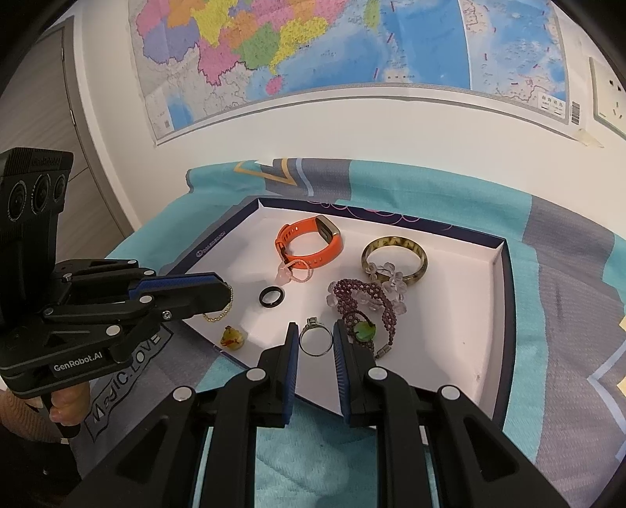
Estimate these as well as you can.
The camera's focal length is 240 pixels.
Left or right: which way does the charm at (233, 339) travel to reach the orange watch in this shot?

right

Is the orange watch skinnier than 3 cm? (yes/no)

no

